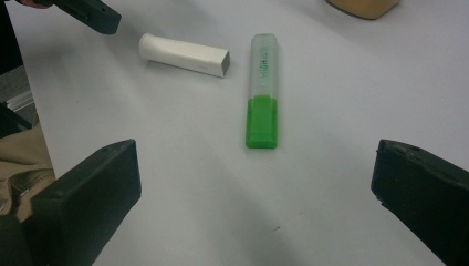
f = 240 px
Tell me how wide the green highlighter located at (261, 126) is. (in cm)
Around 2.1 centimeters.
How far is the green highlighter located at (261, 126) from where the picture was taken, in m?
Around 0.183 meters.
